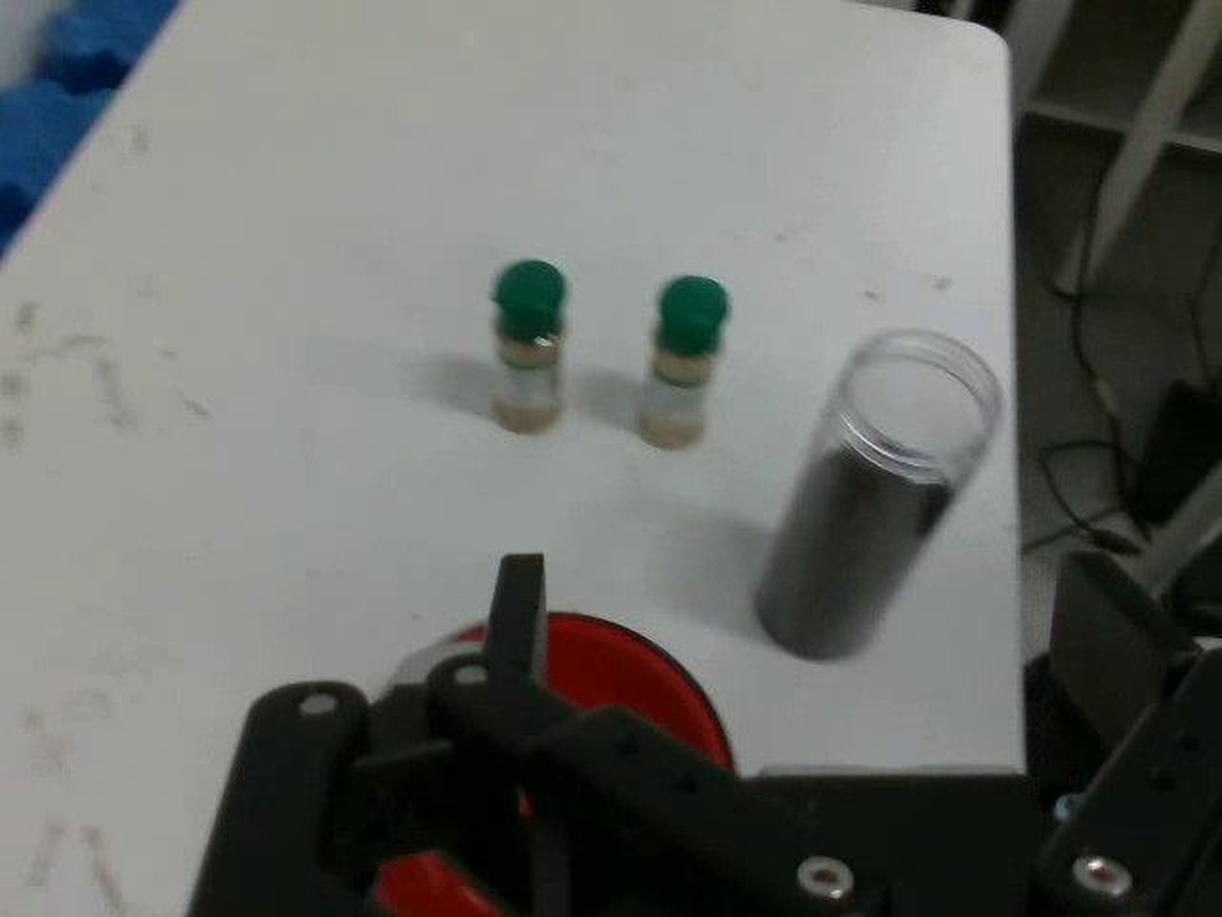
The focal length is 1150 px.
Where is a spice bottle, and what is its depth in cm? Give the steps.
Location: (694, 306)
Opposite edges: (653, 357), (713, 368)
Span in the image = √((713 - 653)² + (368 - 357)²) = 61 px
Actual span ≈ 3.1 cm
Distance from the camera = focal length · actual span / span in the image = 1150 · 3.1 / 61 = 58.4 cm
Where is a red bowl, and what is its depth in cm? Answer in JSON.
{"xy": [600, 663], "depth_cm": 50.6}
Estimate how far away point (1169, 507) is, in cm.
125.8
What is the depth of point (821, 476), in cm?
46.7
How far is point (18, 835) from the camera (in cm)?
49.4
